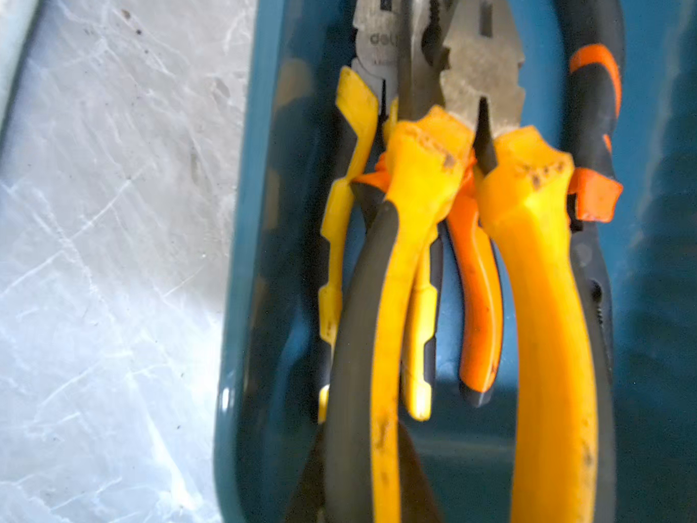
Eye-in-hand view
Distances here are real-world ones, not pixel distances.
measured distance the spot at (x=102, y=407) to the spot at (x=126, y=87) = 12.3 cm
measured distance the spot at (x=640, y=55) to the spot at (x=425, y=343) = 13.4 cm
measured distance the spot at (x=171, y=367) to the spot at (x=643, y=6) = 23.1 cm
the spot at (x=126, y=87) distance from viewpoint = 13.0 cm
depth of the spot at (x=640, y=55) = 12.8 cm
